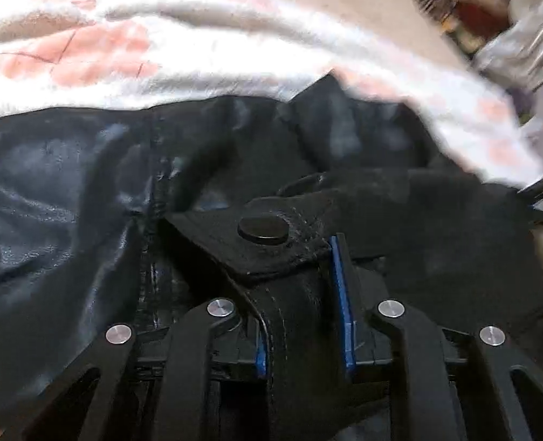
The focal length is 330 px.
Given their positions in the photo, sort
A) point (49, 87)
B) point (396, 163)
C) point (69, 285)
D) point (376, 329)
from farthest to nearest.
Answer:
point (396, 163), point (49, 87), point (69, 285), point (376, 329)

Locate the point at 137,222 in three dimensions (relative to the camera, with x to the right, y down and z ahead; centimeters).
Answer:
(-6.7, 0.3, 15.7)

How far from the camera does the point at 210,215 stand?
13.8 centimetres

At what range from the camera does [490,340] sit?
0.213ft

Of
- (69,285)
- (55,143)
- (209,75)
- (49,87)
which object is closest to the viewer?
(69,285)

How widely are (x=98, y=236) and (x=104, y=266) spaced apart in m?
0.02

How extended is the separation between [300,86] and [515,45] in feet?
6.04

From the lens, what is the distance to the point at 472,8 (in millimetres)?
1230

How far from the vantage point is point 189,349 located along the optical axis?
0.237ft

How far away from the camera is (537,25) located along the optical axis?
3.764ft

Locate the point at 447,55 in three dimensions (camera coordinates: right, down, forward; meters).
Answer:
(0.473, -0.433, 0.724)

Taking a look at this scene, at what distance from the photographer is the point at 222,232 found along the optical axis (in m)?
0.13

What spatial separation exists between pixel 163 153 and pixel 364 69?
0.35 meters

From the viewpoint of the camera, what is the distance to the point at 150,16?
263 millimetres

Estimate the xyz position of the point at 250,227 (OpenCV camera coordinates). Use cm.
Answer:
(-0.8, 0.3, 12.9)

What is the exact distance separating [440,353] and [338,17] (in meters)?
0.61

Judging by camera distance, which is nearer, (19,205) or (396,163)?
(19,205)

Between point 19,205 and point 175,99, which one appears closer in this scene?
point 19,205

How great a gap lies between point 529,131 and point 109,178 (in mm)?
1764

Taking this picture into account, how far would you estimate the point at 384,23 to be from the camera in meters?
0.62

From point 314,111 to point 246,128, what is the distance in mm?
71

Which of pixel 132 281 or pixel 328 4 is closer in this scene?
pixel 132 281

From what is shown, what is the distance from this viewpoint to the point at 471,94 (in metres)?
0.61
